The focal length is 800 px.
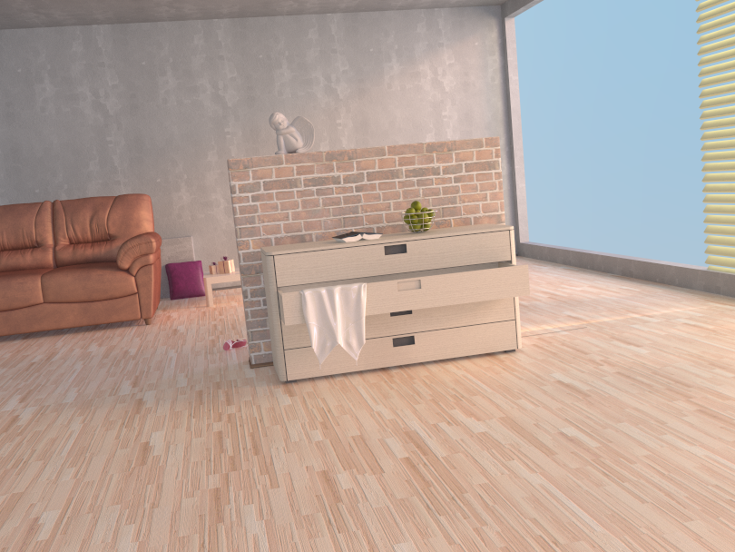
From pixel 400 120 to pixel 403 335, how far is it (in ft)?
14.6

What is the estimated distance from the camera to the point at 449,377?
3538 mm

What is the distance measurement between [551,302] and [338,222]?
179 cm

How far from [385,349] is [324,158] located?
1029mm

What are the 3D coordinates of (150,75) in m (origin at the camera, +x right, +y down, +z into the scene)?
(-1.96, -1.81, 7.35)

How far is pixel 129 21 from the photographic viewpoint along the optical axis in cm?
719

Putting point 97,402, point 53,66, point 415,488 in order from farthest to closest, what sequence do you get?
1. point 53,66
2. point 97,402
3. point 415,488

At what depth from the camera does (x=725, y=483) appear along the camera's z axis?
83.7 inches

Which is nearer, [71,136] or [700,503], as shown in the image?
[700,503]

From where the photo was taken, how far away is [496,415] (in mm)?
2921

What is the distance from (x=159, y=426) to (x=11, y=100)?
5.04 meters

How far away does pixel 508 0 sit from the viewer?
25.2 feet

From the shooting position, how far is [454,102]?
791cm

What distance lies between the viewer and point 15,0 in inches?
242

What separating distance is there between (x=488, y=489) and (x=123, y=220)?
488 cm

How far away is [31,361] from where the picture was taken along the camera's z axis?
4.86 meters

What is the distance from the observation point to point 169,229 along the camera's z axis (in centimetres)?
751

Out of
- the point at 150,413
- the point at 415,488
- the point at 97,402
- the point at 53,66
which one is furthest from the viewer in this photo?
the point at 53,66

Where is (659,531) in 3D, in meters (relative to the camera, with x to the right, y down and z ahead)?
(0.69, 0.61, 1.89)

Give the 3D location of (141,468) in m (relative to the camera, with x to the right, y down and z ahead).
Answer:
(-0.76, 0.65, 2.71)

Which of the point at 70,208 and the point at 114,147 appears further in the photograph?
the point at 114,147

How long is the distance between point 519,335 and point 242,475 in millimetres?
1778

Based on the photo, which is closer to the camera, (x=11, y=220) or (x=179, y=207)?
(x=11, y=220)
